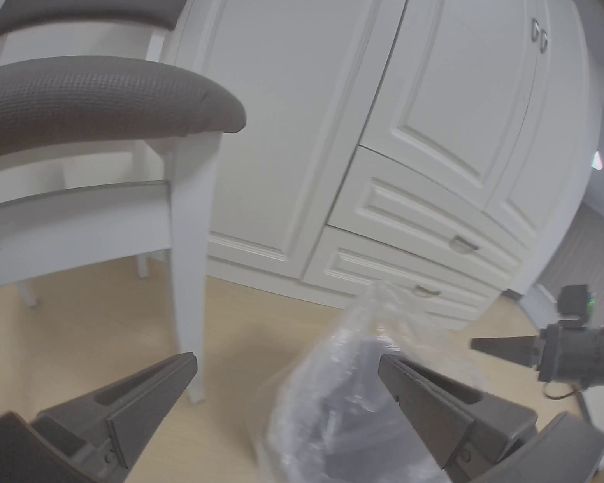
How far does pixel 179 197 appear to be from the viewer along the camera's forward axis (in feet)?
0.314

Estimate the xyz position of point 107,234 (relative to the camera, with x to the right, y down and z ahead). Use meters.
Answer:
(-0.096, -0.005, 0.074)

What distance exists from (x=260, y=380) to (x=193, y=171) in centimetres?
41.6

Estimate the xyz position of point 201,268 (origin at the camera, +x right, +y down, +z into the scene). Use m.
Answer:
(-0.072, 0.019, 0.133)

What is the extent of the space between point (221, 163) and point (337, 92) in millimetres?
269

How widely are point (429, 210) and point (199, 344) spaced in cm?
51.9

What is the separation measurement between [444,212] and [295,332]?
48.0 centimetres

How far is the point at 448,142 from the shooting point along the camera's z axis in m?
0.367

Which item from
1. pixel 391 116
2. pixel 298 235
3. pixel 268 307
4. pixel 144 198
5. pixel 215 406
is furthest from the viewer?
pixel 268 307

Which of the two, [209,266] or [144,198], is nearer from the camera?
[144,198]

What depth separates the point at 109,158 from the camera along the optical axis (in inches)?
14.16

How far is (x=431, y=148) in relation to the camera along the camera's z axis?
0.377 meters

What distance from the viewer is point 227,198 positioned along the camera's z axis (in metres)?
0.432

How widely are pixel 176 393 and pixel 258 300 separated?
0.494 metres

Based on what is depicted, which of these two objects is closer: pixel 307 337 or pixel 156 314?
pixel 156 314

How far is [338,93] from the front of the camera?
33.2cm

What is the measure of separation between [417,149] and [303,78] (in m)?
0.265

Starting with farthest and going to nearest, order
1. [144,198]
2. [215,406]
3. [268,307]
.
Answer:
1. [268,307]
2. [215,406]
3. [144,198]

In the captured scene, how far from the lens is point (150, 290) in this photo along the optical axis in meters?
0.431

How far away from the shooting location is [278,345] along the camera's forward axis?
440 mm

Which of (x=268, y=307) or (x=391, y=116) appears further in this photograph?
(x=268, y=307)

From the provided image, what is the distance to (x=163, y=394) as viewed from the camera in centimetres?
5.4

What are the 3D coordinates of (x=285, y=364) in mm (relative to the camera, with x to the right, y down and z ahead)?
(-33, 277, 406)
